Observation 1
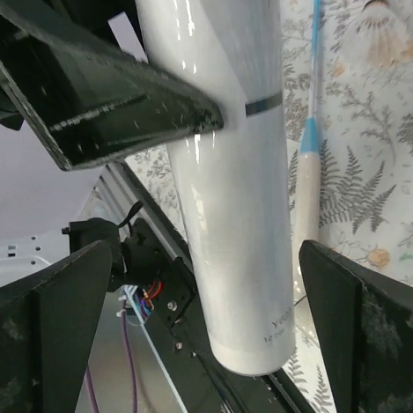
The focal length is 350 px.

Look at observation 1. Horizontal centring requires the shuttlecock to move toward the left.
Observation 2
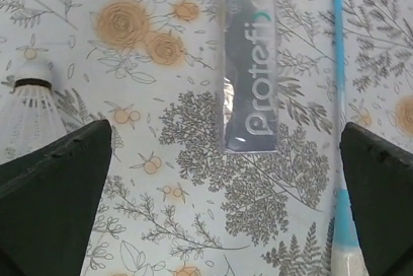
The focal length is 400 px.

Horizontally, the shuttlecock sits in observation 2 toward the left.
